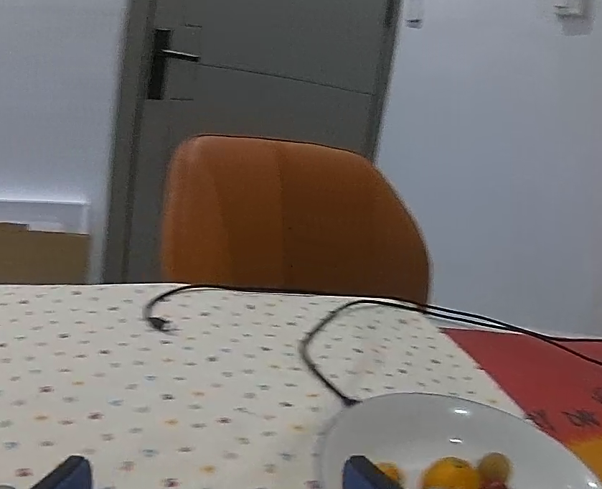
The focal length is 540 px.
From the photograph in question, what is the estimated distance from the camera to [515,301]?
119.8 centimetres

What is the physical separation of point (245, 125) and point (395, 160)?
511 mm

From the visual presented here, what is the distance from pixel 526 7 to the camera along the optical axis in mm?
1169

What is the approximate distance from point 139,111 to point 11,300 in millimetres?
1262

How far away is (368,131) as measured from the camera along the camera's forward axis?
1.881 metres

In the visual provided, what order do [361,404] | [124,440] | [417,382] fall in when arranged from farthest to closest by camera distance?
[417,382] → [361,404] → [124,440]

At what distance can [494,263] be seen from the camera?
1.286m

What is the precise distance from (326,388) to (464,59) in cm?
128.0

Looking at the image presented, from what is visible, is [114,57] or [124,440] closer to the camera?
[124,440]

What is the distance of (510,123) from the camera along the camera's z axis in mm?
1250

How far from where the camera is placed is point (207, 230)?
642mm

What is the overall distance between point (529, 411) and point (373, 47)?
1.577 meters

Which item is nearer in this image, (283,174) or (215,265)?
(215,265)

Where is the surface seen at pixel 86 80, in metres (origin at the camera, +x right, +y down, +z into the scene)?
(-0.648, -0.539, 1.538)

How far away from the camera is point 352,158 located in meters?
0.877

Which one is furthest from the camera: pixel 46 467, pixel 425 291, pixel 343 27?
pixel 343 27

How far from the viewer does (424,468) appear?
0.332 m

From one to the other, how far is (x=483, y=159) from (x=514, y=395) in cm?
97.3

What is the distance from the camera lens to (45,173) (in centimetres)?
157.2

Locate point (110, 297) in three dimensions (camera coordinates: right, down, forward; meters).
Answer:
(-0.190, 0.051, 0.511)

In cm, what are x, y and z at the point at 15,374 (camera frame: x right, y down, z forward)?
(-21.2, 9.2, 34.9)

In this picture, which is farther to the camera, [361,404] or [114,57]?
[114,57]

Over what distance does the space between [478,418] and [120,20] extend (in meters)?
1.580
